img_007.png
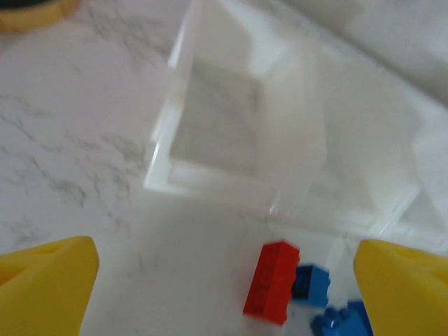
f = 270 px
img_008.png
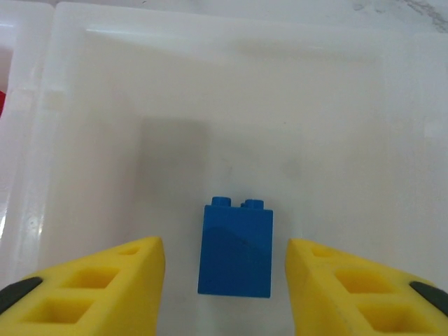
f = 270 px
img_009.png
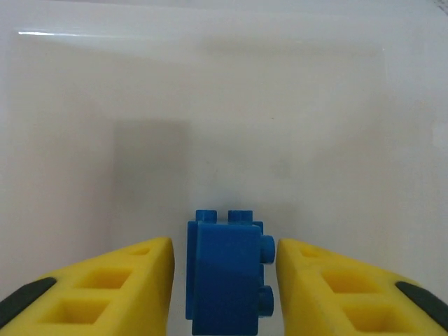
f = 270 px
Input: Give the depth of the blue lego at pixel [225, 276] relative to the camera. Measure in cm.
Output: around 8.2 cm
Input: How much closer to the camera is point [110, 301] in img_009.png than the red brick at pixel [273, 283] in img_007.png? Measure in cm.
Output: 15.9 cm
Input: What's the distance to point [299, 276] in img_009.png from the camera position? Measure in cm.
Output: around 6.8 cm
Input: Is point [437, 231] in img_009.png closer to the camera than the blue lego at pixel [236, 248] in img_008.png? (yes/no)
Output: no
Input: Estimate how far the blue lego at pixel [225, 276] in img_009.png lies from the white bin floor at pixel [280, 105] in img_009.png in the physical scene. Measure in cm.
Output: around 10.3 cm
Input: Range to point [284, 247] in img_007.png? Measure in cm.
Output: around 23.1 cm
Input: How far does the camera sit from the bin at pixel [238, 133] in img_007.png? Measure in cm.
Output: around 29.2 cm
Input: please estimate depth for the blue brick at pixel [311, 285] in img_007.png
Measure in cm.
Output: around 22.9 cm
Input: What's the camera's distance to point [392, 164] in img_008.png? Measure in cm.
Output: around 8.6 cm
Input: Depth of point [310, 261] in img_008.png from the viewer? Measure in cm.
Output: around 7.4 cm
